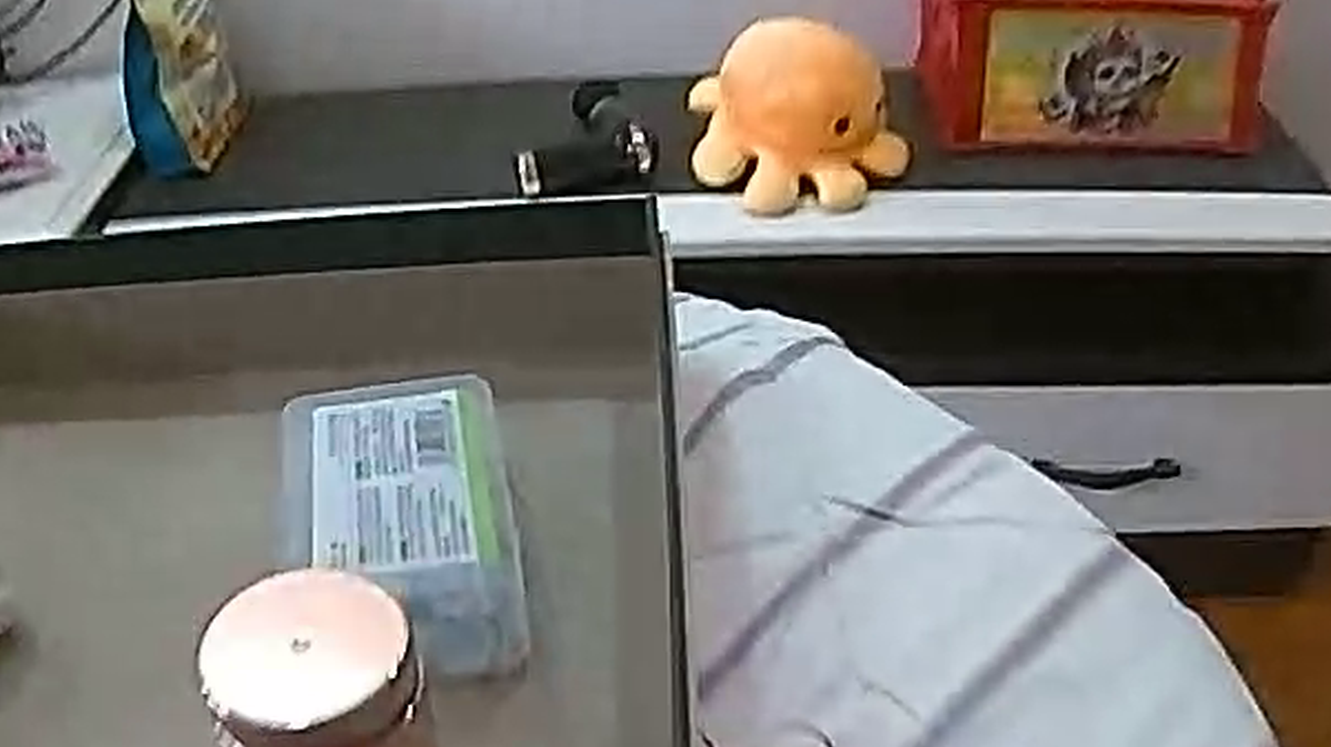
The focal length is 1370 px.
In real life, the one that is shorter in length out of the shiny round metal lid and the box located at (98, 391) is the shiny round metal lid.
Judged by distance to the camera, the shiny round metal lid versus the box located at (98, 391) is closer.
Moving the shiny round metal lid over to the box located at (98, 391) requires a horizontal shift in the frame to the left.
The answer for where the shiny round metal lid is vertically in the image relative to the box located at (98, 391) is down.
